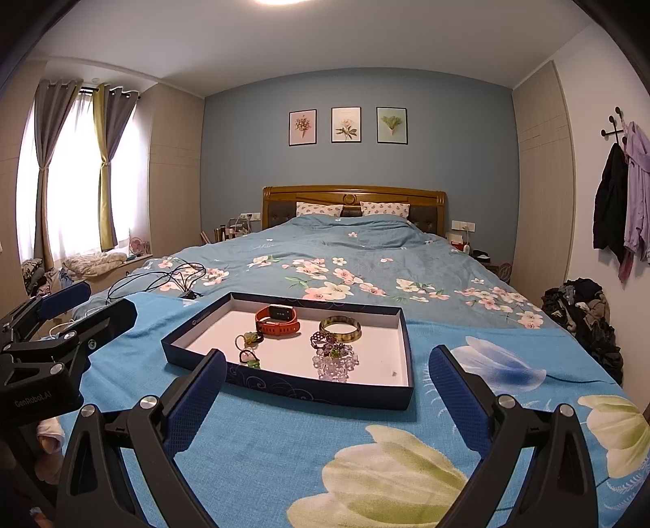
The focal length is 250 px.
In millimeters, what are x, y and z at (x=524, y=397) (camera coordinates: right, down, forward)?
(229, 135, 197)

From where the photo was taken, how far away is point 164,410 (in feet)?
0.198

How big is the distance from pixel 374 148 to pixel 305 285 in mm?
2007

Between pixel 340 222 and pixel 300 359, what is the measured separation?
1.834 m

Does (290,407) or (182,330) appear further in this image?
(182,330)

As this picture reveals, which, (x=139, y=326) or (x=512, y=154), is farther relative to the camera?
(x=512, y=154)

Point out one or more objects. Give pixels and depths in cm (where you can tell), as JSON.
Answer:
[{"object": "watch", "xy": [278, 321]}, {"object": "tray", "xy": [317, 390], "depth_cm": 22.4}]

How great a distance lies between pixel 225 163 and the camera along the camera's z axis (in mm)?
2505

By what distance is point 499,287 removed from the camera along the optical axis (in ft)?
2.752

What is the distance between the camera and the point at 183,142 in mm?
2180

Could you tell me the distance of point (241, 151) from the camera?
242.1cm

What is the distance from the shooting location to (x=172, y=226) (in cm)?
232.5

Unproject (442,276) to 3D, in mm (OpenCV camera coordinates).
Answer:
(494, -21, 982)

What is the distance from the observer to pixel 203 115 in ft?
7.723

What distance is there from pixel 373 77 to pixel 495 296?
2.418 meters

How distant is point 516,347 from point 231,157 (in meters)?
2.987

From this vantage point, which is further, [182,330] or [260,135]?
[260,135]

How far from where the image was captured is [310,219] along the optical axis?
2093 millimetres
